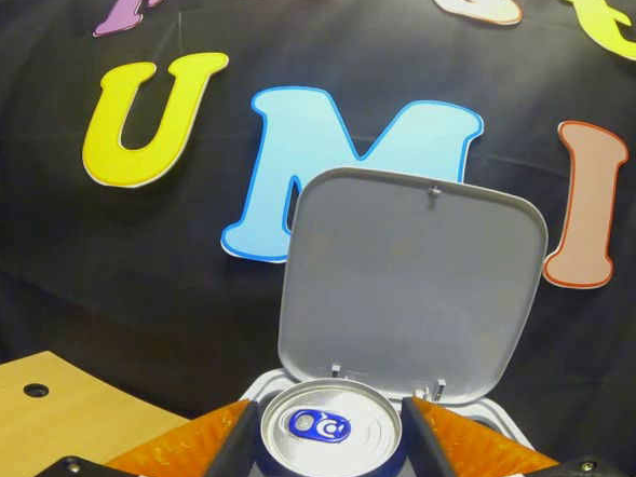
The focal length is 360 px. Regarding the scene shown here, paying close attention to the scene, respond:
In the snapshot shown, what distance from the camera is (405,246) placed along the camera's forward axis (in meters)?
0.222

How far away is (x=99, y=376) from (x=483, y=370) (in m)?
0.687

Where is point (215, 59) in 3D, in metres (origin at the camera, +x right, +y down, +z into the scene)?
(-0.185, -0.366, 0.518)

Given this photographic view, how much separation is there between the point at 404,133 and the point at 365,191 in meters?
0.277

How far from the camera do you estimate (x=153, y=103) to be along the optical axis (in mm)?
529

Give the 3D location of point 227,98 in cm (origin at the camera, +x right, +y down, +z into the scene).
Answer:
(-15.0, -26.2, 50.6)

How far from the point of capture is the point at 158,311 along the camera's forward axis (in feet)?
1.668

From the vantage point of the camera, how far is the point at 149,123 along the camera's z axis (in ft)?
1.724

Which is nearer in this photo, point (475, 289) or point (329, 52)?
point (475, 289)

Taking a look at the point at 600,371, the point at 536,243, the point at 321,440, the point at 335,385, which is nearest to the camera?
the point at 321,440

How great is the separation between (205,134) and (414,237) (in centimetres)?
42.2

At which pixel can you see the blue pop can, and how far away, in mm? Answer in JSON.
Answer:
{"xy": [332, 428], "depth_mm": 119}

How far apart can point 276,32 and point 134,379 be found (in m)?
0.760

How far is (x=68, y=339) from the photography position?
558 mm

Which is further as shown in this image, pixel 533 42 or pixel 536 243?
pixel 533 42

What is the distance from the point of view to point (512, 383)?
0.436 meters

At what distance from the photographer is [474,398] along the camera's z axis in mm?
230

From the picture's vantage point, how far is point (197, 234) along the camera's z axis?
499 mm
